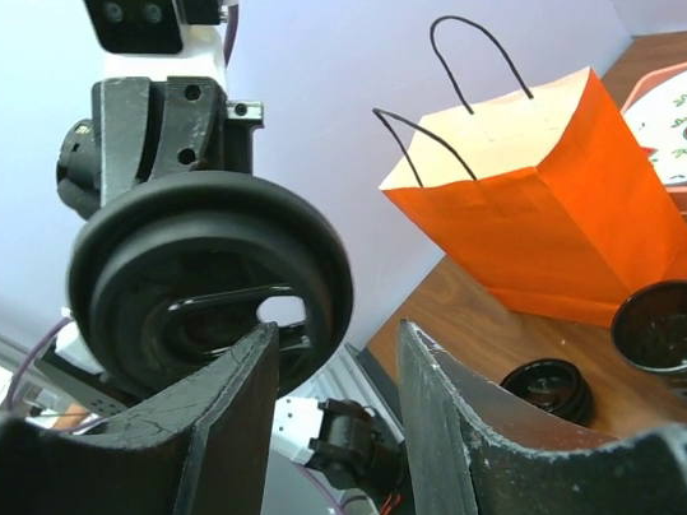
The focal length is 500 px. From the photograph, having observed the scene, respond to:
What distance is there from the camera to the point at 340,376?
865 millimetres

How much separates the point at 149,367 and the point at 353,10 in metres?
0.699

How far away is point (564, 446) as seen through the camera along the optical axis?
0.041 meters

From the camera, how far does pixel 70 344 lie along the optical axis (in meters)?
0.462

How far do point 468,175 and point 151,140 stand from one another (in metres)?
0.303

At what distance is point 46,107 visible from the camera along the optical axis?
25.00 inches

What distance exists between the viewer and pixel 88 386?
0.488 m

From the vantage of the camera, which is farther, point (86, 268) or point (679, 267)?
point (679, 267)

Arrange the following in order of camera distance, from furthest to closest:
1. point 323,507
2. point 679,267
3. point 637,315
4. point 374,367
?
point 374,367 > point 323,507 > point 679,267 > point 637,315

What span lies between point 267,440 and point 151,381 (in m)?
0.052

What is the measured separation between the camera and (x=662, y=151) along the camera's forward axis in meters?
0.626

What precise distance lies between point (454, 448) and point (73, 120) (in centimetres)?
71.2

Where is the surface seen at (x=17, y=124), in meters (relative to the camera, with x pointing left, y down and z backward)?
(0.413, -0.168, -0.630)

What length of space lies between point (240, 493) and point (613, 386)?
1.735 feet

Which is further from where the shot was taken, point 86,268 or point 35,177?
point 35,177

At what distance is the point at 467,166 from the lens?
454 mm

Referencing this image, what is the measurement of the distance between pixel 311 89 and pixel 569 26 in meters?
0.455

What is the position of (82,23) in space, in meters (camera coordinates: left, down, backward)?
(0.325, -0.290, -0.622)

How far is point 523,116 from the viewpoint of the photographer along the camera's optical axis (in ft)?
1.488

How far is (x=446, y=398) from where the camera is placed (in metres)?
0.088

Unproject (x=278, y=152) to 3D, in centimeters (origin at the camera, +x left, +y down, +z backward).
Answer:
(9.7, -15.7, -75.6)

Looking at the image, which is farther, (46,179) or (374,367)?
(374,367)

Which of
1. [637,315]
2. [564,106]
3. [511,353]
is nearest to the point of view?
[564,106]
